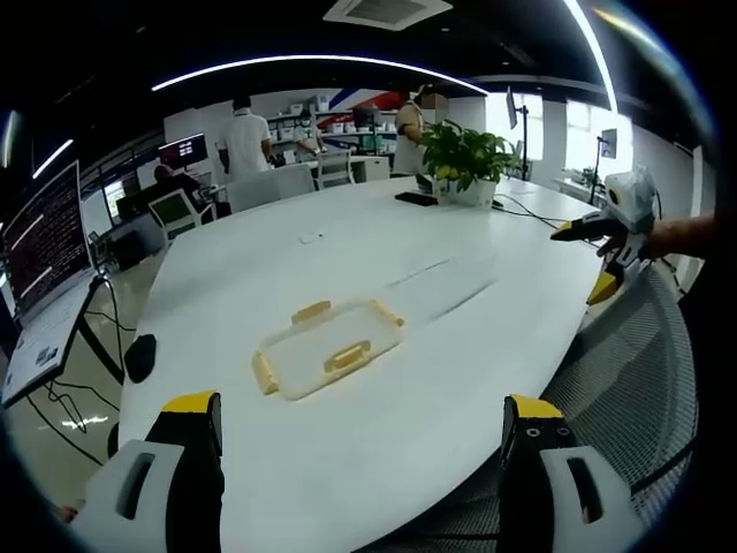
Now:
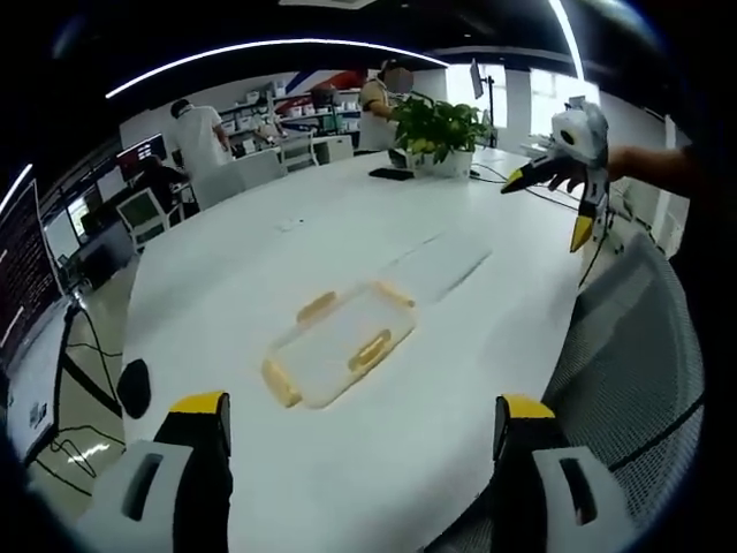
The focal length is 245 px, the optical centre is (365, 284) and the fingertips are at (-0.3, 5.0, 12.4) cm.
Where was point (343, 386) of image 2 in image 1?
[318, 385]
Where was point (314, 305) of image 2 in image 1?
[309, 310]
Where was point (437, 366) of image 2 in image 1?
[410, 382]
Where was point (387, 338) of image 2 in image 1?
[366, 348]
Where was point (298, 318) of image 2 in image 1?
[293, 320]
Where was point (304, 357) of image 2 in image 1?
[291, 355]
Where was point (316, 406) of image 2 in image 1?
[290, 398]
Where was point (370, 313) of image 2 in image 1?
[361, 327]
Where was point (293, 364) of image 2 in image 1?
[279, 359]
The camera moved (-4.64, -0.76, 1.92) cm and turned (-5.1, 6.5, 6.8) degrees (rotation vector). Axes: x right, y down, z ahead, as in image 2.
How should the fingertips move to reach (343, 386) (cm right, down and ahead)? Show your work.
In image 1: (318, 385)
Lens distortion: small
With the camera's turn undone = (318, 385) rotated by (5.1, -6.5, -6.8) degrees = (302, 369)
Shift in x = 302 - 343 = -41 px
Pixels from centre = 302 - 365 = -63 px
Depth = (focal length * move right - pixels from centre * move ahead) / shift = (245 * (-4.64) - (-63) * 1.92) / (-41) = (-1136.8 - (-120.96)) / (-41) = -1015.84 / (-41) = 24.8 cm
Right of the camera: about -2.4 cm
Down from the camera: about 11.1 cm
Offset = (right, down, depth) - fingertips = (-2.4, 11.1, 24.8) - (-0.3, 5.0, 12.4) = (-2.1, 6.1, 12.4) cm
Between the fingers? no
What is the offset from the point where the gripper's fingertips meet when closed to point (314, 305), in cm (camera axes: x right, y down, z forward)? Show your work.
In image 1: (309, 310)
Lens distortion: small
With the camera's turn undone = (309, 310) rotated by (5.1, -6.5, -6.8) degrees = (282, 297)
Shift in x = 282 - 314 = -32 px
Pixels from centre = 282 - 365 = -83 px
Depth = (focal length * move right - pixels from centre * move ahead) / shift = (245 * (-4.64) - (-83) * 1.92) / (-32) = (-1136.8 - (-159.36)) / (-32) = -977.44 / (-32) = 30.5 cm
Right of the camera = (x - centre x) * depth / focal length = (314 - 365) * 30.5 / 245 = -6.3 cm
Down from the camera = (y - centre y) * depth / focal length = (305 - 284) * 30.5 / 245 = 2.6 cm
Offset = (right, down, depth) - fingertips = (-6.3, 2.6, 30.5) - (-0.3, 5.0, 12.4) = (-6.0, -2.4, 18.1) cm
Between the fingers? no
